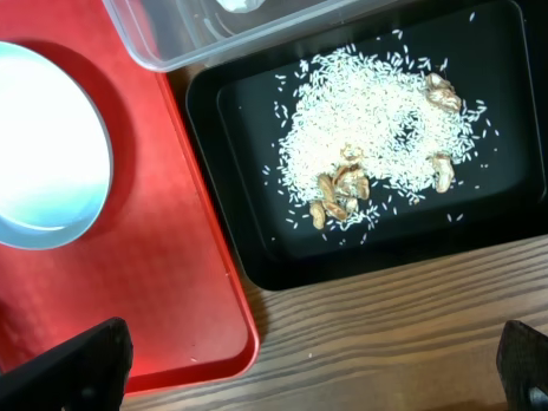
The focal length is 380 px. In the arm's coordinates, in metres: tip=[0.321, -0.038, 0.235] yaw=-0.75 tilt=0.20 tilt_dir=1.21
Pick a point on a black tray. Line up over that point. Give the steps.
Black tray: at (504, 49)
Spot straight below the gripper: (337, 170)
Error right in the picture ≈ 0.126 m
Error up in the picture ≈ 0.097 m
Picture right, in the arm's axes = (cos(yaw), sin(yaw)) = (cos(-0.75), sin(-0.75)) = (0.732, -0.682)
Picture up, in the arm's axes = (-sin(yaw), cos(yaw)) = (0.682, 0.732)
Move = error right × picture right + error up × picture up = 0.126 × (0.732, -0.682) + 0.097 × (0.682, 0.732) = (0.158, -0.015) m
Target = tip + move = (0.321, -0.038) + (0.158, -0.015) = (0.479, -0.053) m
Distance to move = √(0.158² + (-0.015)²) = 0.159 m
Already lined up (within 0.02 m)? 0.159 ≥ 0.02, so no
